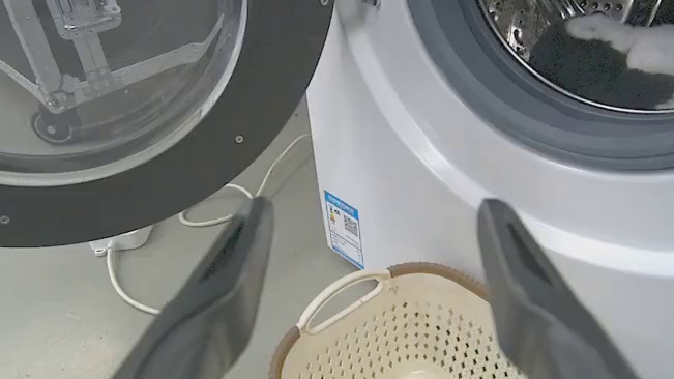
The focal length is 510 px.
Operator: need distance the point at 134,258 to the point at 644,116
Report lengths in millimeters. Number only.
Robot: 760
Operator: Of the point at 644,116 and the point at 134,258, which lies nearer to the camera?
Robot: point at 644,116
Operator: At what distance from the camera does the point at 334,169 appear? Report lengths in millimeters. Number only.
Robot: 653
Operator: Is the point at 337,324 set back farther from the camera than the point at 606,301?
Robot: yep
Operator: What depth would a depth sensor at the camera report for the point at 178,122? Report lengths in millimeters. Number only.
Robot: 382
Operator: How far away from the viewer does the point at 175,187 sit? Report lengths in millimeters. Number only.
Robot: 482
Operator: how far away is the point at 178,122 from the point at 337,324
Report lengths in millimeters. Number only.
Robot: 266
